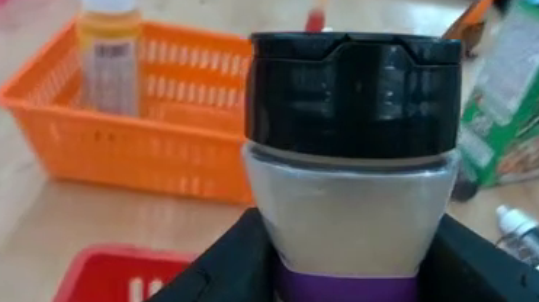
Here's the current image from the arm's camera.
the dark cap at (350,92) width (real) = 0.7 in
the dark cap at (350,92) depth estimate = 2.9 in
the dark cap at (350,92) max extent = 1.4 in
